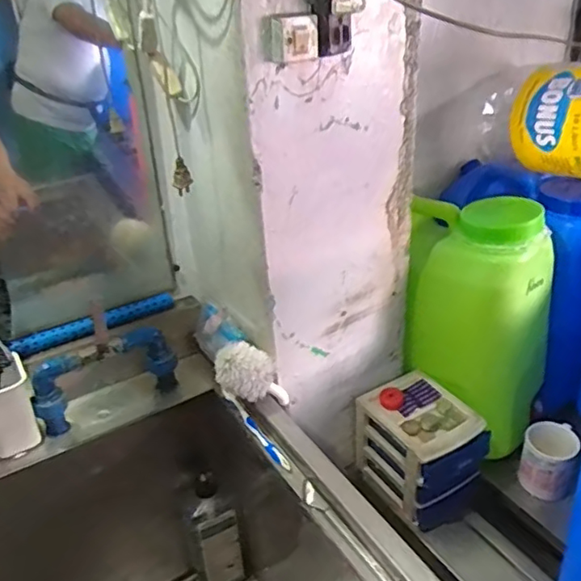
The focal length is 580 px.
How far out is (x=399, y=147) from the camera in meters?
0.78

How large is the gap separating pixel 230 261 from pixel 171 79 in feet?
0.86

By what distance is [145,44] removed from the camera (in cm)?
70.6

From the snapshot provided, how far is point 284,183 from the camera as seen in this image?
70.2cm

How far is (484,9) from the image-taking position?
1.00 metres

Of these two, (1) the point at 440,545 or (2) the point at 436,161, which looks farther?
(2) the point at 436,161

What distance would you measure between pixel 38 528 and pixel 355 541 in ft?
1.60

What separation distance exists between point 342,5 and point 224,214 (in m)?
0.32

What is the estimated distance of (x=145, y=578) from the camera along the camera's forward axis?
0.95 metres

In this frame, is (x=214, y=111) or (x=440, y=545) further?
(x=440, y=545)

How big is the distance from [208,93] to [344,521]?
54.4 cm

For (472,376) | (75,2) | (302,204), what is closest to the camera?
(302,204)

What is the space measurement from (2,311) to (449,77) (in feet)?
2.66

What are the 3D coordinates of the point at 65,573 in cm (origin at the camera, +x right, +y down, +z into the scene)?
(-34.8, 43.6, 90.4)

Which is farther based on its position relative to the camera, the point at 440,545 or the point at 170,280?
the point at 170,280

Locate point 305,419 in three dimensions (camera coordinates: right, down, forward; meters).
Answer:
(0.024, 0.202, 0.902)

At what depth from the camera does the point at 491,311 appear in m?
0.85

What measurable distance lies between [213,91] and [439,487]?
0.65 m

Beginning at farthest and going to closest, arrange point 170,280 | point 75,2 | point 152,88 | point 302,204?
point 75,2 > point 170,280 > point 152,88 > point 302,204

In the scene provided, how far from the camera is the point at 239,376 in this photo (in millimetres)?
772

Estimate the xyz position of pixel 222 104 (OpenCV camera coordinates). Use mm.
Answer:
(-85, -234, 725)

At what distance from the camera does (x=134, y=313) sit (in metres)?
0.93

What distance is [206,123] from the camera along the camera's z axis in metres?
0.77
